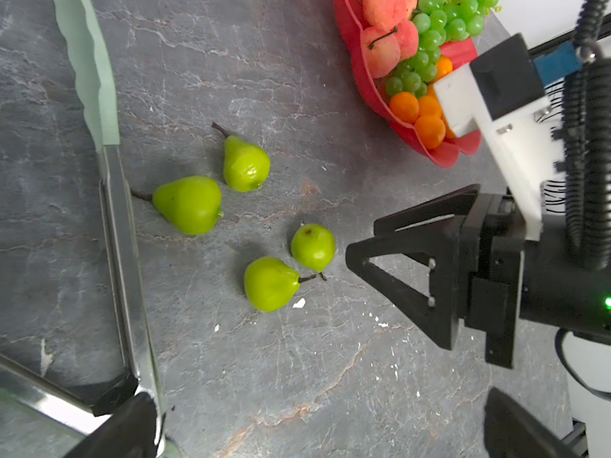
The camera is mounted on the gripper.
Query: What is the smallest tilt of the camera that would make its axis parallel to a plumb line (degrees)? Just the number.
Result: 41
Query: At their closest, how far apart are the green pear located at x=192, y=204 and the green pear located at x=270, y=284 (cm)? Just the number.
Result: 4
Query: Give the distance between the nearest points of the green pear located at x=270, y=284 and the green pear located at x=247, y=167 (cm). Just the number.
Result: 4
